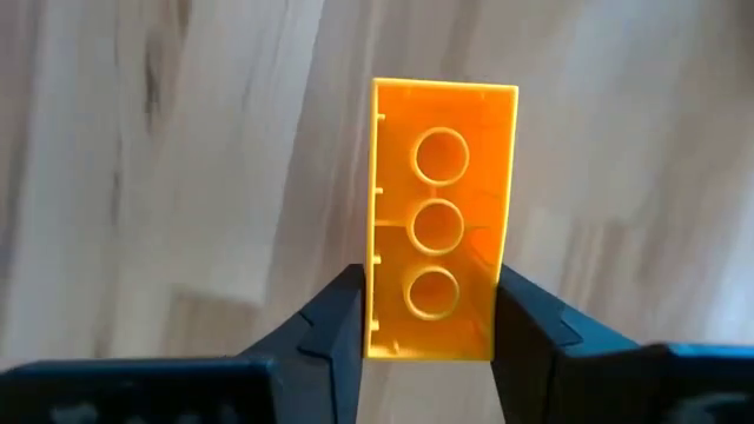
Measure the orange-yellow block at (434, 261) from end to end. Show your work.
True span ≈ 6.3 cm
Edge pixels: (429, 358), (445, 82)
Span in pixels = √((445 − 429)² + (358 − 82)²) = 276 px
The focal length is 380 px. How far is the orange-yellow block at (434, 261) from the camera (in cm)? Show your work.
Depth = focal length × true span ÷ span in pixels = 380 × 6.3 ÷ 276 = 8.7 cm
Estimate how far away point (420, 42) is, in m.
0.138
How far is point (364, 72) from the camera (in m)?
0.138
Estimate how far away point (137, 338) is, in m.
0.139
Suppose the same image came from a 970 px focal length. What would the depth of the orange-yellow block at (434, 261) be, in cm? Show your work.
Depth = focal length × true span ÷ span in pixels = 970 × 6.3 ÷ 276 = 22.1 cm
